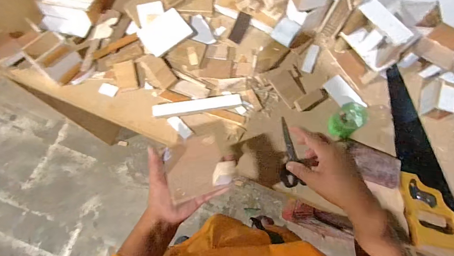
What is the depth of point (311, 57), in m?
0.636
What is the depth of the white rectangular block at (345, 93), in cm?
60.9
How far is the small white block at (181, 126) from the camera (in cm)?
58.5
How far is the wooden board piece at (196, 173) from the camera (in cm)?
44.7
